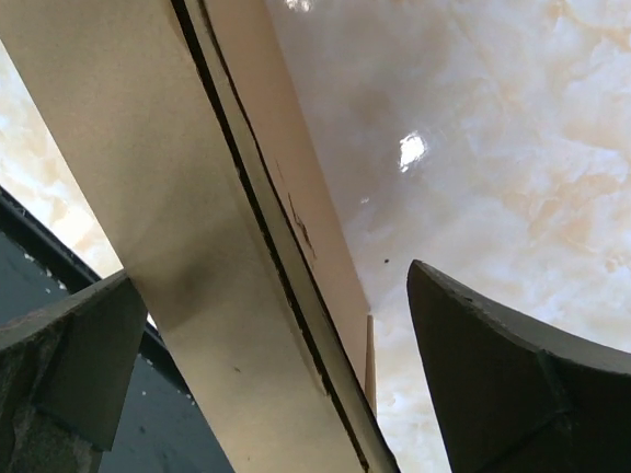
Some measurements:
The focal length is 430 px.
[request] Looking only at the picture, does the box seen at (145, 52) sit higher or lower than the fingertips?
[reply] In the picture, the box seen at (145, 52) appears higher than the fingertips.
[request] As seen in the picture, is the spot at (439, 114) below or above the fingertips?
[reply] The spot at (439, 114) appears above the fingertips in the picture.
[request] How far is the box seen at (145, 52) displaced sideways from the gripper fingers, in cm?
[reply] Looks like 3 cm to the left.
